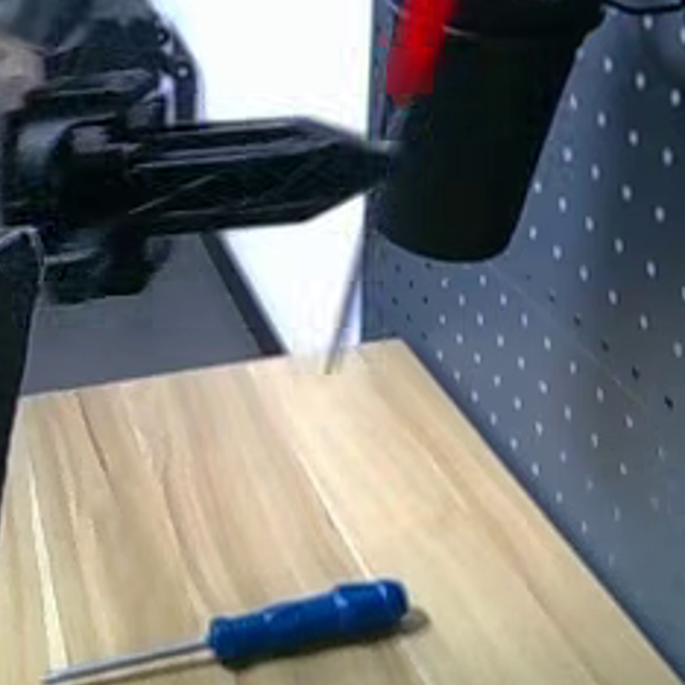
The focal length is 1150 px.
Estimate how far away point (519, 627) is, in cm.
49.6
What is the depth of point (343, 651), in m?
0.485
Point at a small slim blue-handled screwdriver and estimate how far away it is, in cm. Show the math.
Location: (361, 610)
Opposite edges: (44, 677), (408, 601)
Span in the image = √((408 - 44)² + (677 - 601)²) = 372 px
Actual span ≈ 15.4 cm
Depth = focal length · actual span / span in the image = 1150 · 15.4 / 372 = 47.6 cm
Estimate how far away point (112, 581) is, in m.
0.528
